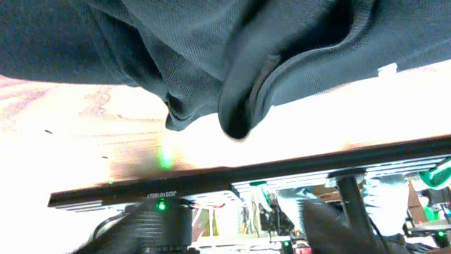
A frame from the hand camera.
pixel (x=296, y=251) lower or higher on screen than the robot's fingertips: Lower
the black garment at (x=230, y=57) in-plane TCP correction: Right: 0.2 centimeters, up: 5.5 centimeters
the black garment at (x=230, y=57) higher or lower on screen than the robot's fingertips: Higher
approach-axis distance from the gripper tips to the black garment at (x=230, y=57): 3.8 centimeters
